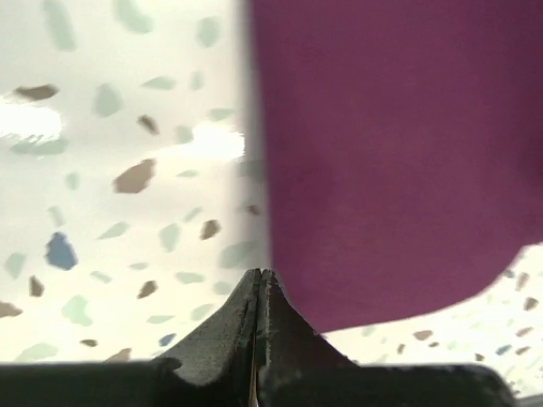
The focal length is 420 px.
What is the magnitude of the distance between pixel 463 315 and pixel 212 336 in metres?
0.319

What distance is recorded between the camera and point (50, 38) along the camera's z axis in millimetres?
164

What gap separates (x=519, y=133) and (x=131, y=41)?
0.215m

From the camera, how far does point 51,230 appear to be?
19.9 cm

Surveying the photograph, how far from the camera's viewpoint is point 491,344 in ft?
1.264

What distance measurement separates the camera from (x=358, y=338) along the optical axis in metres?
0.311

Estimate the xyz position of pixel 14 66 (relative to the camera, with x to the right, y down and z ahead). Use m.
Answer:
(-0.100, -0.053, 0.164)

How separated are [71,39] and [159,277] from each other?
0.125m

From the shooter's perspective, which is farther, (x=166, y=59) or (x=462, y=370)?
(x=166, y=59)

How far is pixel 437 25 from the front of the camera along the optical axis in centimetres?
19.8

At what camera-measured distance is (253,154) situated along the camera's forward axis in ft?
0.704

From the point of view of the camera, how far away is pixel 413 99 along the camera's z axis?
210 millimetres

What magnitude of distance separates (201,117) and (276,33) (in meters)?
0.051

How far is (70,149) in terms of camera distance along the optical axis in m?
0.185

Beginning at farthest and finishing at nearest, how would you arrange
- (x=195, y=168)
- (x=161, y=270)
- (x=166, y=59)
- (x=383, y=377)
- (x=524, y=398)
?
(x=524, y=398)
(x=161, y=270)
(x=195, y=168)
(x=166, y=59)
(x=383, y=377)

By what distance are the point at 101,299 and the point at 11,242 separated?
5.3 centimetres

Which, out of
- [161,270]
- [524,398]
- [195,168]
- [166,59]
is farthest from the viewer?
[524,398]

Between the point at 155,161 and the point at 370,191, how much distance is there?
11.0cm

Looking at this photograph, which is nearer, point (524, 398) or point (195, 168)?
point (195, 168)

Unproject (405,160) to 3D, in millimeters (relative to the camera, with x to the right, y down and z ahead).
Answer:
(72, -23, 222)

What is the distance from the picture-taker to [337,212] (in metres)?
0.219

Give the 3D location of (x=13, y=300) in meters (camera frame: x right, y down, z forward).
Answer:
(-0.127, 0.048, 0.209)

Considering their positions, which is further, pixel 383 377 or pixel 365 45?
pixel 365 45
